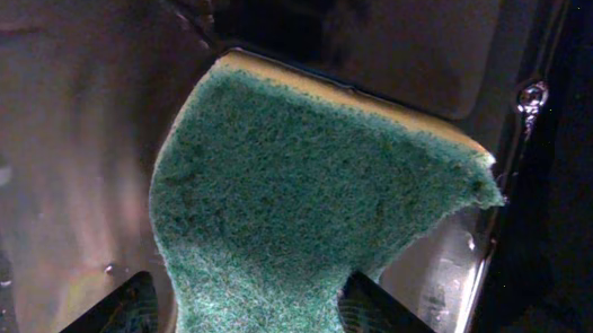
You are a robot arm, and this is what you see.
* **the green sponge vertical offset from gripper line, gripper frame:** 3.1 cm up
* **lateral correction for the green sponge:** right
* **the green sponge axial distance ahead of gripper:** 0.7 cm
